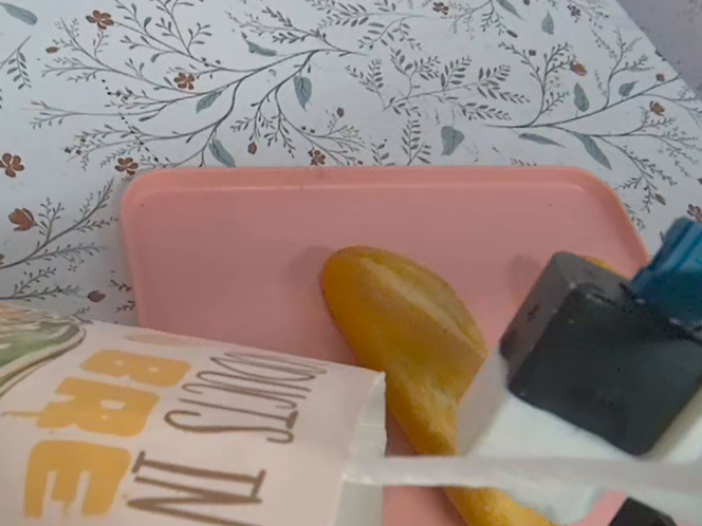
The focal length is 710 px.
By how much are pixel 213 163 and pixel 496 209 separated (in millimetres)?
210

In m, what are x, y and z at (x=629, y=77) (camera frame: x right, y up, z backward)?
(0.226, 0.141, -0.739)

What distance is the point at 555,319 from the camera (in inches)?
6.32

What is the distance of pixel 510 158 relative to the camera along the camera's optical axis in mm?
614

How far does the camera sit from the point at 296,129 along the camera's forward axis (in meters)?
0.539

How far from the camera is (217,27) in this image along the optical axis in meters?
0.564

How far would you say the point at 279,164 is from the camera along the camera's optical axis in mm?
514

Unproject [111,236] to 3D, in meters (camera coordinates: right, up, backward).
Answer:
(-0.147, 0.016, -0.424)

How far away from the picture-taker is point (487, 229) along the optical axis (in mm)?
554

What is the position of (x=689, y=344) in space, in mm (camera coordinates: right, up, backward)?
(63, -17, -159)

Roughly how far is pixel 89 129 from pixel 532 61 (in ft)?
1.302

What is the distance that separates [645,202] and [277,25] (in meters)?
0.316

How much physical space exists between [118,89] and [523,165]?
0.313 metres

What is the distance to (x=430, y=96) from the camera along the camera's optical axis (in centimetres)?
61.8

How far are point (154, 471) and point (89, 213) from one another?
13.34 inches

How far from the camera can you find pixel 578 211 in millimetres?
605

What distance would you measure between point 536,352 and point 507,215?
16.47 inches

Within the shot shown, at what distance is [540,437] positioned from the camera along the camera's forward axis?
165mm
